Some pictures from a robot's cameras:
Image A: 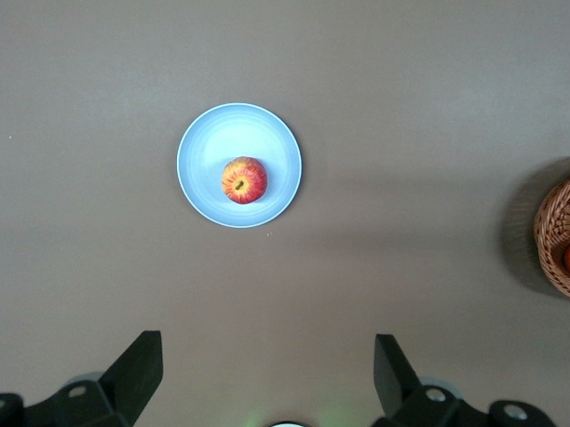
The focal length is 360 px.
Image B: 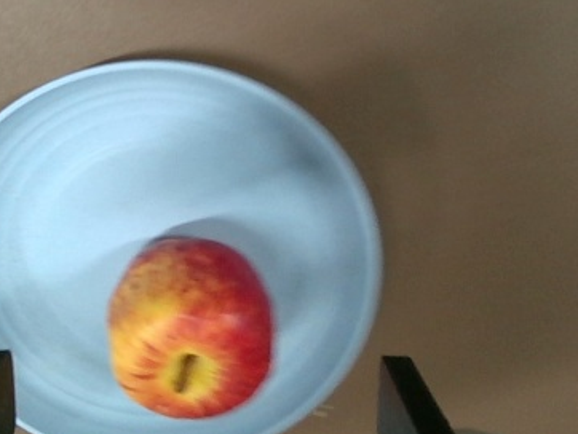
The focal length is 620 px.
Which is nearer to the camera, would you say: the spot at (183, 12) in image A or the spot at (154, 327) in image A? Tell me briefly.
Closer: the spot at (183, 12) in image A
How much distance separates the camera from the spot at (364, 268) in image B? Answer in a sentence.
It's about 11.3 inches away.
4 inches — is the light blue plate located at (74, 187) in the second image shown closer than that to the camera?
No
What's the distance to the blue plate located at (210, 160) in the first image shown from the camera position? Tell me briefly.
23.5 inches, roughly.
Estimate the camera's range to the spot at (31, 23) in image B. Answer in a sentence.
That's 9.8 inches.
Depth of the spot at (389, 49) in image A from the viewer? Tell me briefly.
Estimated at 22.1 inches.
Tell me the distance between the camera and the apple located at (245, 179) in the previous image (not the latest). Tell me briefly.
Approximately 21.4 inches.
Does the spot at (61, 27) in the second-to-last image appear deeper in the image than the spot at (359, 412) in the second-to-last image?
No
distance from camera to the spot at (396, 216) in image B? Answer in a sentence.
That's 12.0 inches.
